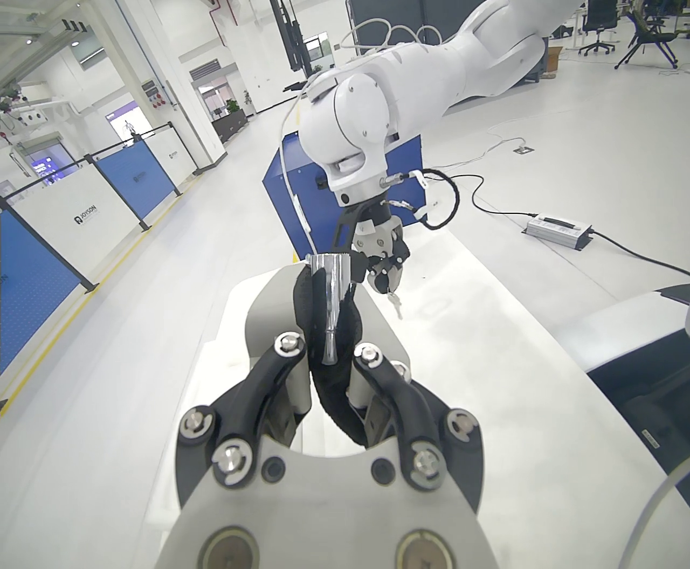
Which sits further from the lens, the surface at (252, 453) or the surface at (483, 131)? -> The surface at (483, 131).
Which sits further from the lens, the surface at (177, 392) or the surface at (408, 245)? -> The surface at (177, 392).
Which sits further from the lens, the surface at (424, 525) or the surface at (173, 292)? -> The surface at (173, 292).
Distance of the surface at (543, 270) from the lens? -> 1174 mm.
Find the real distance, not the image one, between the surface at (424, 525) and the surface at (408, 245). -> 620 mm.
